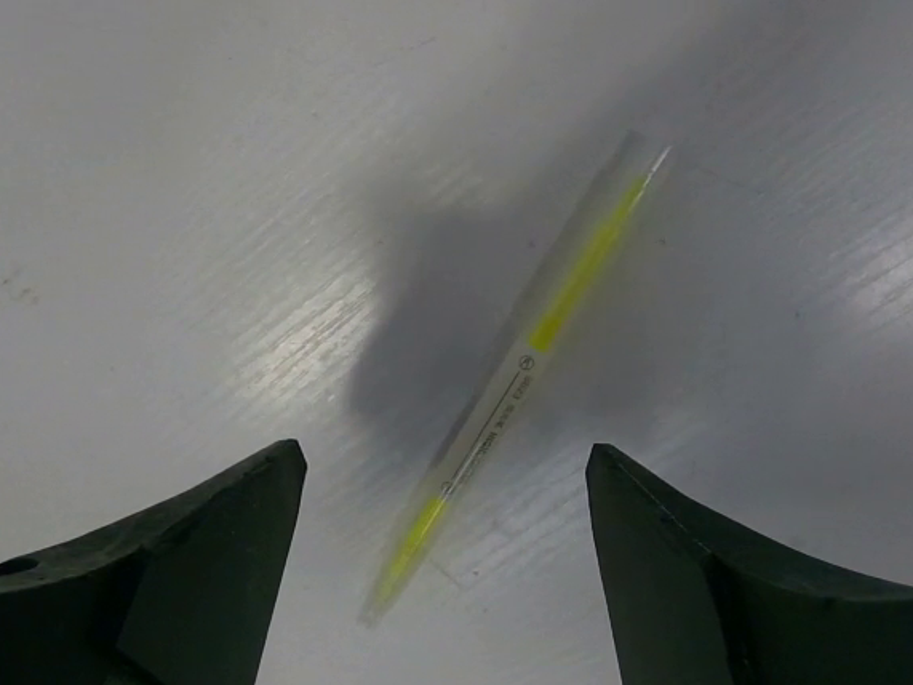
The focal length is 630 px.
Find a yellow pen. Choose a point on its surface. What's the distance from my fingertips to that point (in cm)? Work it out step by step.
Where the fingertips would meet: pixel (441, 460), depth: about 14.9 cm
Yellow pen: pixel (597, 231), depth: about 14.6 cm
Ahead = object depth - fingertip depth = 14.6 - 14.9 = -0.3 cm
Right of the fingertips: about 3.6 cm
Down from the fingertips: about -5.4 cm
Total distance = sqrt(ahead^2 + right^2 + down^2) = sqrt((-0.3)^2 + 3.6^2 + (-5.4)^2) = 6.5 cm
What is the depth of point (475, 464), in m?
0.170
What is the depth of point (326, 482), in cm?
17.8
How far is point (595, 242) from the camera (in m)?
0.147
